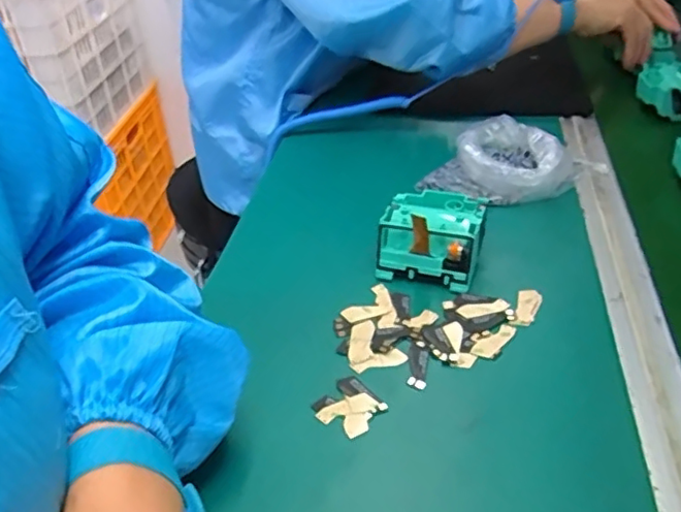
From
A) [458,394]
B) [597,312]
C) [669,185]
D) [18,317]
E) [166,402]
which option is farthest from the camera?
[669,185]

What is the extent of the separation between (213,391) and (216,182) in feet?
1.755

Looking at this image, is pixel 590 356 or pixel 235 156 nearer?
pixel 590 356

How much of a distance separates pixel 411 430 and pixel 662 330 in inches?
7.47

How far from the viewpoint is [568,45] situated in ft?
2.679

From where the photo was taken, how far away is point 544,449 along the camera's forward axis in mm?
356

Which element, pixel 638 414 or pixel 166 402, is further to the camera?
pixel 638 414

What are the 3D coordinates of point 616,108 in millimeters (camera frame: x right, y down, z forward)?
(321, -171, 727)

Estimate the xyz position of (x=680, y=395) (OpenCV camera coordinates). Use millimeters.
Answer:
(206, 85, 378)

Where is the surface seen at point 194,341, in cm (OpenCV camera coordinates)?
(-7.5, 4.3, 31.9)

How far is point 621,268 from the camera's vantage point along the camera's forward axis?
482mm

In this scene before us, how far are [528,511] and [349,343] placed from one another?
0.511 feet

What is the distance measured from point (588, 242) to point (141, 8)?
1.482 m

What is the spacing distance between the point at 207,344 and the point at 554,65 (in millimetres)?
654

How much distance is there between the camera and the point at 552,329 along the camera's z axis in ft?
1.410

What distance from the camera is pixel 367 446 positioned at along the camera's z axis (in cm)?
36.2

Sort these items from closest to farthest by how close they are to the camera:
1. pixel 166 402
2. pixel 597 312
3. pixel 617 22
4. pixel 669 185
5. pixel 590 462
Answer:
1. pixel 166 402
2. pixel 590 462
3. pixel 597 312
4. pixel 669 185
5. pixel 617 22

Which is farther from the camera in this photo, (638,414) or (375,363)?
(375,363)

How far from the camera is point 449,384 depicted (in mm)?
398

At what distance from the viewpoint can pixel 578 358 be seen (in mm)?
406

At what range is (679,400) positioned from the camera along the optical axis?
14.74 inches

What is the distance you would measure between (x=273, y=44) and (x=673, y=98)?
1.452 feet

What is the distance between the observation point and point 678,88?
67.0 cm
